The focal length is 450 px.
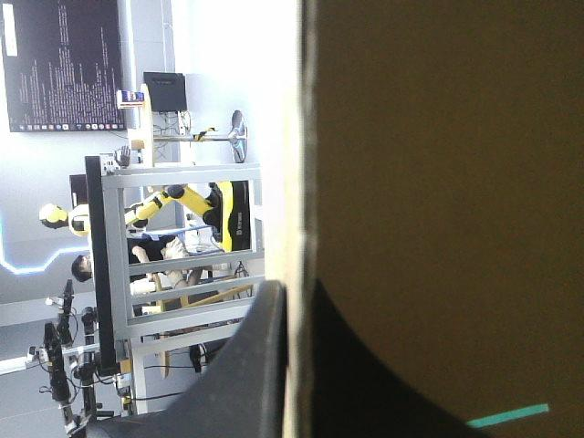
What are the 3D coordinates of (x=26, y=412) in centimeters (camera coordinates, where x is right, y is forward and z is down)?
(-185.2, 322.7, 153.7)

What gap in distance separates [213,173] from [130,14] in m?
2.793

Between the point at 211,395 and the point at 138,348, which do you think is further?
the point at 138,348

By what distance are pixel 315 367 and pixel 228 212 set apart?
305.4 cm

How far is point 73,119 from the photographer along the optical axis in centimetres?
440.5

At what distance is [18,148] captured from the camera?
4.237 m

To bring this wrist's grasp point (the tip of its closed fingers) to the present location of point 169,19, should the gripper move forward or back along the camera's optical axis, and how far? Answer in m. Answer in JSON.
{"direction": "forward", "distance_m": 4.449}

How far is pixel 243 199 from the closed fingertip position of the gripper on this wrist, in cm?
301.7

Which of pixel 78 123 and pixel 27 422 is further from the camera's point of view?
pixel 78 123

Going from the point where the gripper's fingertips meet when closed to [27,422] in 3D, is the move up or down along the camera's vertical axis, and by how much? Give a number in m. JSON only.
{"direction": "down", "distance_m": 1.563}

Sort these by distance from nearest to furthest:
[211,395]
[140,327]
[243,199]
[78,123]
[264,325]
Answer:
[211,395]
[264,325]
[140,327]
[243,199]
[78,123]

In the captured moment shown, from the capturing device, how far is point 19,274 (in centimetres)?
431.6

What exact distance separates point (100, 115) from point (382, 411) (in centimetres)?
487.2

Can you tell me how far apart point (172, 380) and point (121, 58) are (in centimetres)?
308.5

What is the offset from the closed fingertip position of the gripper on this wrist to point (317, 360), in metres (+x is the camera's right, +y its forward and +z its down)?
(0.003, -0.040, -0.002)

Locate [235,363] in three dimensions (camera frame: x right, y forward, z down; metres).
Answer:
(-0.009, 0.079, 0.029)

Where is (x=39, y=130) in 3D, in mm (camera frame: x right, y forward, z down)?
(-2341, 4296, -628)

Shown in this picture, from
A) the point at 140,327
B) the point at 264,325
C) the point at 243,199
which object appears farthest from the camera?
the point at 243,199

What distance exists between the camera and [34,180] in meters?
4.299

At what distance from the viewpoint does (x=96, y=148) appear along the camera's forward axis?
448.8cm

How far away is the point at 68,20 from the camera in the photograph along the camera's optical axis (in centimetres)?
422.9

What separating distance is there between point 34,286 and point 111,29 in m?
2.575

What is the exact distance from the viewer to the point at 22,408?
3230 millimetres

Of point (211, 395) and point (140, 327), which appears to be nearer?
point (211, 395)

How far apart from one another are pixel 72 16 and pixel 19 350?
119.48 inches

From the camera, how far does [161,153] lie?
14.318ft

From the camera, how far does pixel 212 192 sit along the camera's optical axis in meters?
3.307
